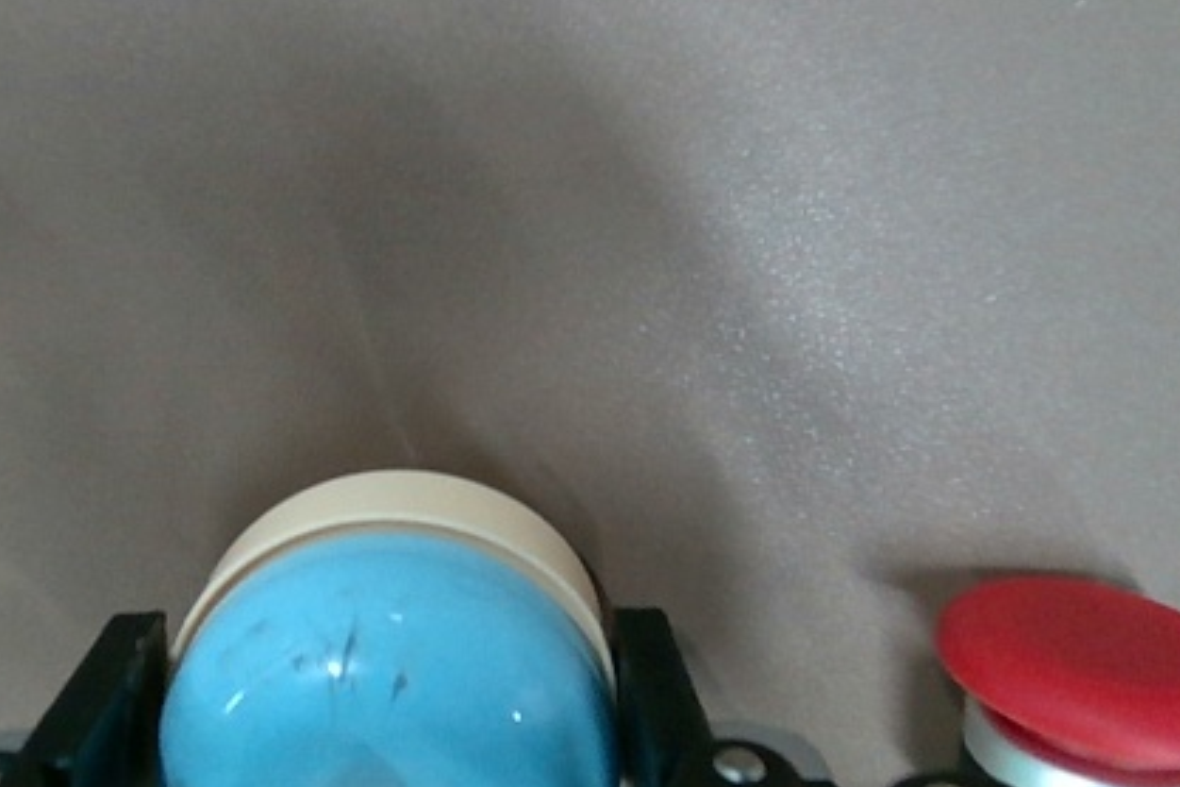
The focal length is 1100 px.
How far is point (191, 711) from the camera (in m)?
0.12
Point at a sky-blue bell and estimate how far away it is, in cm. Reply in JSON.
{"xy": [386, 709], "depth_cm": 12.0}
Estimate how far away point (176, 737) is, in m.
0.12
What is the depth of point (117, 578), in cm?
16.0
